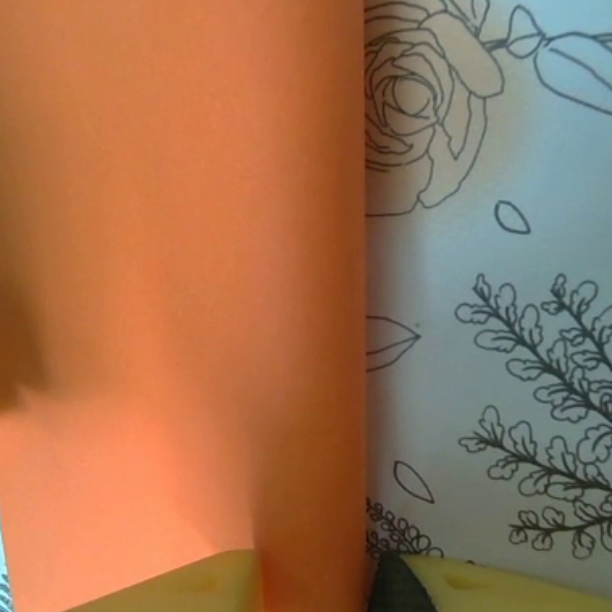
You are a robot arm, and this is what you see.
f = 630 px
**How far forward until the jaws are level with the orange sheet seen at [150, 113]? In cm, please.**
2.0 cm or so.

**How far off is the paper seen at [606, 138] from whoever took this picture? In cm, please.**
The paper seen at [606, 138] sits about 6.4 cm away.

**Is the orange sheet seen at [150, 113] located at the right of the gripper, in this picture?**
no

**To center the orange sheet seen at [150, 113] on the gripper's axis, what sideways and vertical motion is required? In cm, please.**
The in-plane displacement from the gripper axis to the orange sheet seen at [150, 113] amounts to 2.5 cm to the left and 6.3 cm up.

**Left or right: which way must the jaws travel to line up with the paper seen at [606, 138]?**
Should be right.

